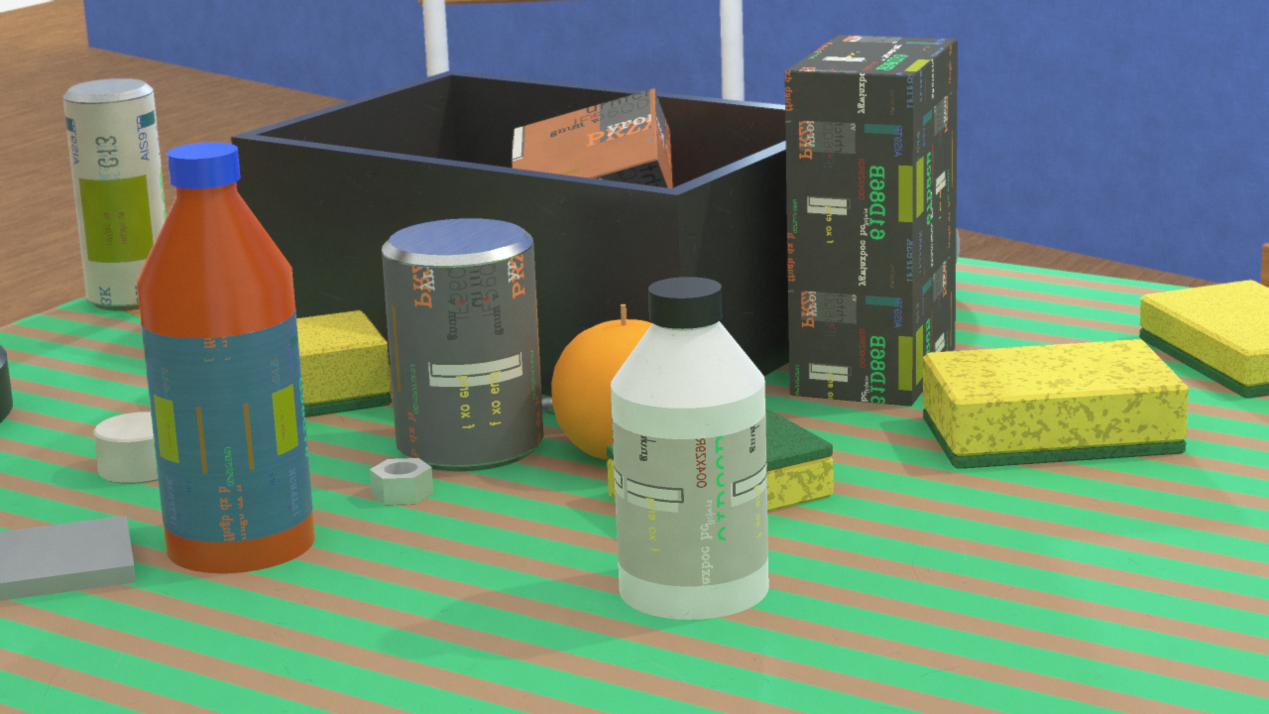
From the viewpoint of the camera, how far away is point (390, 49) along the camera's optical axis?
17.496ft

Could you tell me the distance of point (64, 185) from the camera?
15.740ft

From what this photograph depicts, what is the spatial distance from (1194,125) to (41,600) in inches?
121.94

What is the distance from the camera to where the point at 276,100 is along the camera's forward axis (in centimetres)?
553.4

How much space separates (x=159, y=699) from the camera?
0.903 meters

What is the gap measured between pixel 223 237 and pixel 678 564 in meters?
0.240

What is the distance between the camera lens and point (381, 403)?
1.217m

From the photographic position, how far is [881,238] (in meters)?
1.166

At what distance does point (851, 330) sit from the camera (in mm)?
1188

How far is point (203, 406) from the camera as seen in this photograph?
39.09 inches

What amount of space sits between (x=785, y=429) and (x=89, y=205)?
508mm

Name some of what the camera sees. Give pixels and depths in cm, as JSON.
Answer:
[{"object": "bottle", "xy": [690, 462], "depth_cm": 93.3}]

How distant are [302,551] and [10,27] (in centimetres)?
593.2

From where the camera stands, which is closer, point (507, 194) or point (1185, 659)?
point (1185, 659)

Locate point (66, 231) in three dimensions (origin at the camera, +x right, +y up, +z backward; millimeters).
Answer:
(-1097, 243, -4447)

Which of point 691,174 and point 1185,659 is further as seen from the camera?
point 691,174

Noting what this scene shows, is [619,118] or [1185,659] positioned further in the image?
[619,118]

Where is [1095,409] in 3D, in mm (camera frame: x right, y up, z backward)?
(221, -25, -1100)
